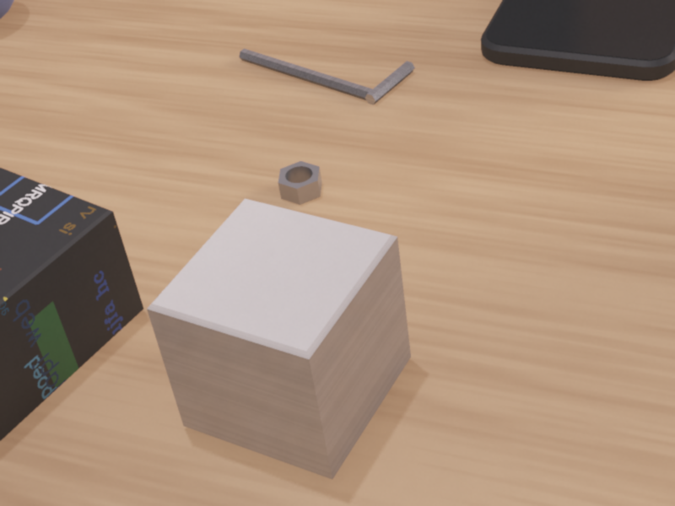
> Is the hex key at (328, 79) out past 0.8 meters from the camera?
nope
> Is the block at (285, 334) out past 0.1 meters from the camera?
yep
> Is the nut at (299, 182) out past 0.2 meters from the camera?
yep
